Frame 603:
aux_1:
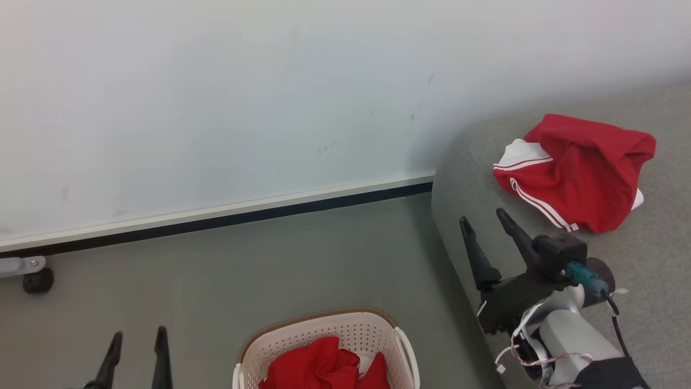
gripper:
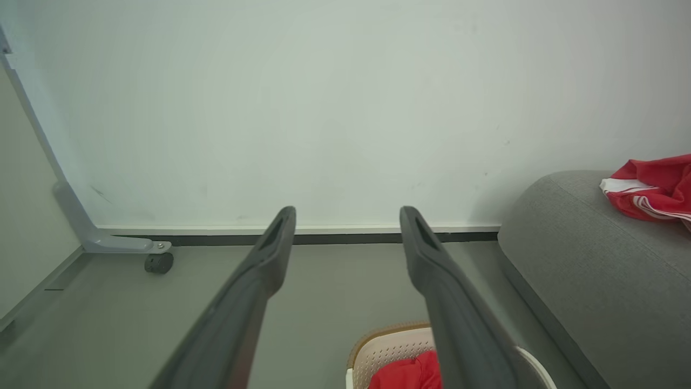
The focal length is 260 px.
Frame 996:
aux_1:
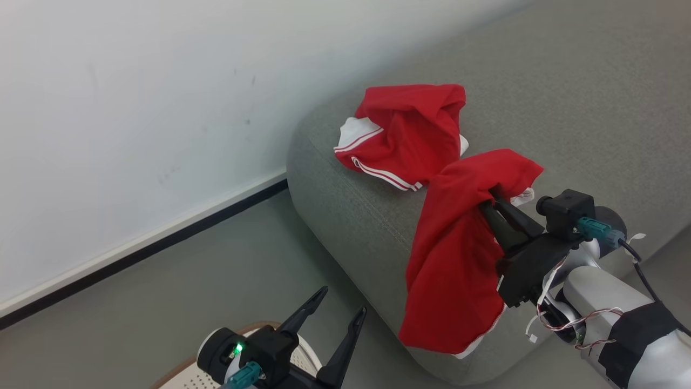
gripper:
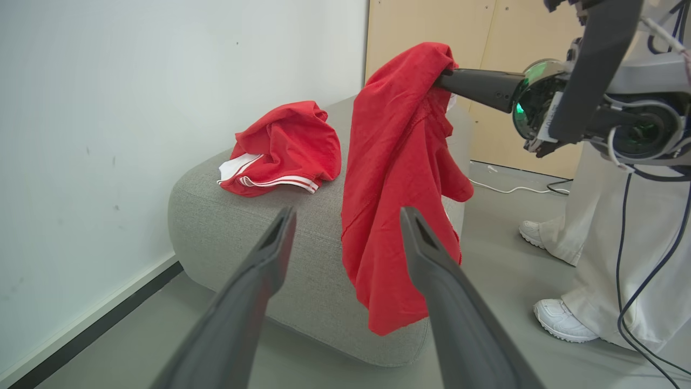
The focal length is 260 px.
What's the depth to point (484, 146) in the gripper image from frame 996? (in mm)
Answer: 1459 mm
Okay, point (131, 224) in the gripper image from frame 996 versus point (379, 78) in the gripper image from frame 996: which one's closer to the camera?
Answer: point (379, 78) in the gripper image from frame 996
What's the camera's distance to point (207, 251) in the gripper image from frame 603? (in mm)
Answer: 718 mm
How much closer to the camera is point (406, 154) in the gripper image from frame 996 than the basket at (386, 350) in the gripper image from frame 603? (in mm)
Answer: 230 mm
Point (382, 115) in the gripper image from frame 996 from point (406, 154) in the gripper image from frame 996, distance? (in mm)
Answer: 45 mm
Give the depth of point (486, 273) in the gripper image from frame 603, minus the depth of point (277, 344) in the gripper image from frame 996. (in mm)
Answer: 184 mm
